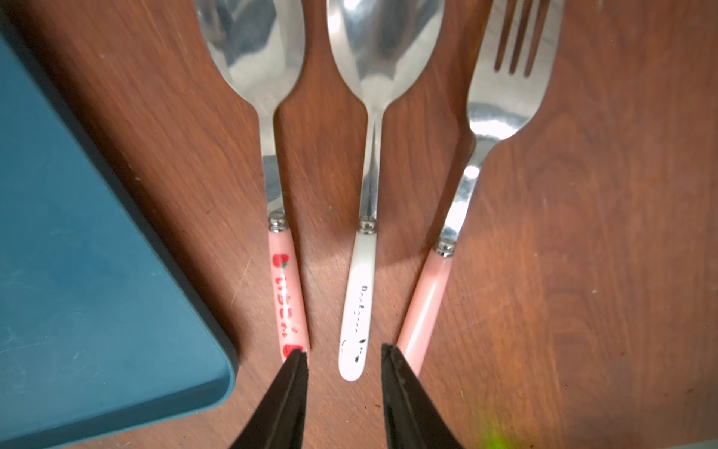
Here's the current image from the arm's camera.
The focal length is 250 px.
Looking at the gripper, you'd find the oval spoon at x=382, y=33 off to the right in this shot.
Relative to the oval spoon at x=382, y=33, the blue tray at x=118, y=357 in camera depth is farther.
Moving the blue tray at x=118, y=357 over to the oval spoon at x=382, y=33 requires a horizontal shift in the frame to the right.
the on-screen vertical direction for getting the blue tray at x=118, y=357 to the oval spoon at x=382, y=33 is up
